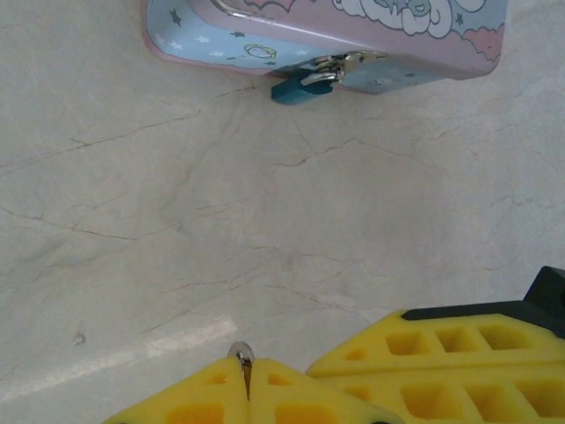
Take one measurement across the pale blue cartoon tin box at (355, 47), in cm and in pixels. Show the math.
Physical span ≈ 17.9 cm
Endpoints: (150, 47), (500, 47)
Span in pixels = 500 − 150 = 350 px
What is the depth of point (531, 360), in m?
0.088
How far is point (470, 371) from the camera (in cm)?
8.9
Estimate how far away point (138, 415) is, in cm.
6.7
